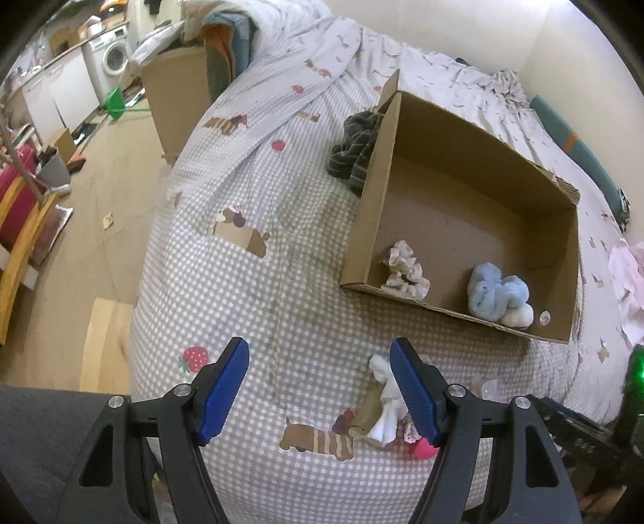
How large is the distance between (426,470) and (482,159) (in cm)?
32.9

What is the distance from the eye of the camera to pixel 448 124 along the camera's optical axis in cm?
18.7

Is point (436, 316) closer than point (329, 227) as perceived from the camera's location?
Yes

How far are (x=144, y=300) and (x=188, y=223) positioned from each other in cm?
10.0

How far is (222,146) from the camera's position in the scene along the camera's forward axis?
1.018ft

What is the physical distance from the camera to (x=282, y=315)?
21.4cm

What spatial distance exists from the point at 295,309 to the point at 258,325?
3.6 centimetres

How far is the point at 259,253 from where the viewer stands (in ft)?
0.789

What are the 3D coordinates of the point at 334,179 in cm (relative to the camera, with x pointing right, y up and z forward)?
(2.0, 12.6, 31.4)

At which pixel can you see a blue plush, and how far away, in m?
(499, 292), 0.211 m

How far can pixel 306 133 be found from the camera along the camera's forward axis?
34.5 centimetres

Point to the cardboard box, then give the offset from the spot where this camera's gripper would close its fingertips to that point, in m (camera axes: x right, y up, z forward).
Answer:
[475, 201], offset (0.211, 0.133, 0.146)

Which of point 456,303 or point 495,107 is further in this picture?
point 495,107

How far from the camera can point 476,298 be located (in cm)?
23.0

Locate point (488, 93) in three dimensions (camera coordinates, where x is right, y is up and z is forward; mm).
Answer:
(888, 948, 806)

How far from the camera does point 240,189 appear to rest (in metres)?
0.274

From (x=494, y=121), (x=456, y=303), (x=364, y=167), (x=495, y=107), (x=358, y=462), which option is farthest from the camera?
(x=495, y=107)

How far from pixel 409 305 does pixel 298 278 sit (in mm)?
110

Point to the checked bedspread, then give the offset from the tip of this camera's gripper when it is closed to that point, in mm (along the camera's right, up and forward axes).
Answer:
(250, 290), offset (-64, 20, 95)

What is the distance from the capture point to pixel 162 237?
0.259 meters
